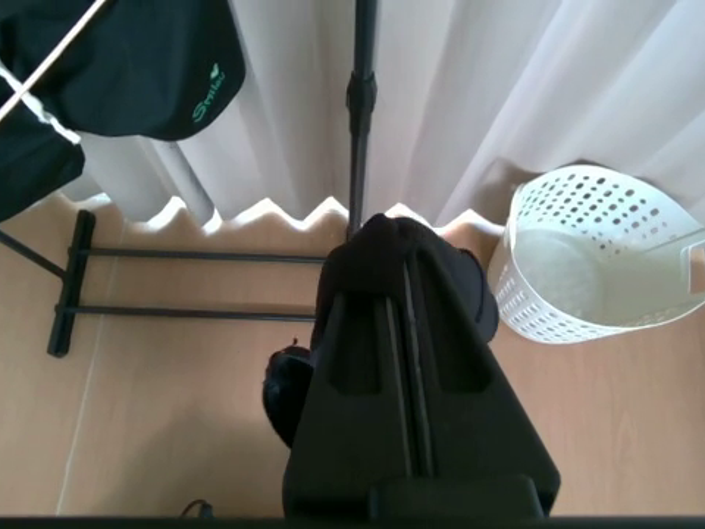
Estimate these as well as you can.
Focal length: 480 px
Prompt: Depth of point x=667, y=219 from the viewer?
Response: About 1086 millimeters.

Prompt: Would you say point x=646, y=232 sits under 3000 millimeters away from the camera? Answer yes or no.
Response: Yes.

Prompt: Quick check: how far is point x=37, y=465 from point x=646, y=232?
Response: About 1579 millimeters.

